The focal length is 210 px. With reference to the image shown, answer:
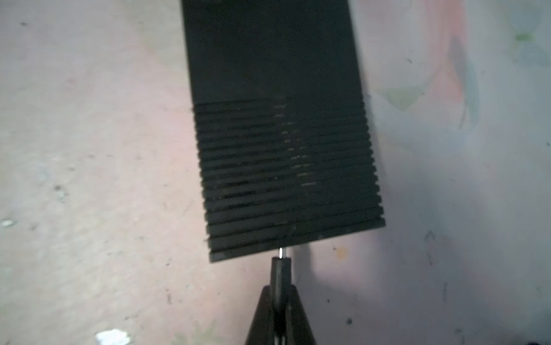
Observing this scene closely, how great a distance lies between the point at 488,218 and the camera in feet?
0.41

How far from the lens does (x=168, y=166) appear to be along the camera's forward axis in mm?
95

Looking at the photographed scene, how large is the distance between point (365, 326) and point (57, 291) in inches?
5.52

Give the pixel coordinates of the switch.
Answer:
[283,144]

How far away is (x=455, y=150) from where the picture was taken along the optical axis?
0.410 ft

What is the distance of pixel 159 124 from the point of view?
0.313 ft

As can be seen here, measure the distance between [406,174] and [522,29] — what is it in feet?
0.44

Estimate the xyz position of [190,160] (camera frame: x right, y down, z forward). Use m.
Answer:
(-0.039, -0.005, 0.097)

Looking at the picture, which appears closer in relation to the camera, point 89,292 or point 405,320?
point 89,292

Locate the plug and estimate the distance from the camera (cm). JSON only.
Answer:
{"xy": [281, 269], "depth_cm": 8.1}

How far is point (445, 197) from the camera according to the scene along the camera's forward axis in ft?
0.40

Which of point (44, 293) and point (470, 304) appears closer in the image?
point (44, 293)

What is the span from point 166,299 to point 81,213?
49 mm

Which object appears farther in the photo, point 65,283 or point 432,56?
point 432,56

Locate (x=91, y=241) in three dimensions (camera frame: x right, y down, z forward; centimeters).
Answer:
(-7.7, 2.7, 8.7)

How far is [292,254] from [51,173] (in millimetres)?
109

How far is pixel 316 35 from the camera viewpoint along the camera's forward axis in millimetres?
108

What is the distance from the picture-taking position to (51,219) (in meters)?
0.09

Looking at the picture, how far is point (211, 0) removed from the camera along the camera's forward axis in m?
0.10
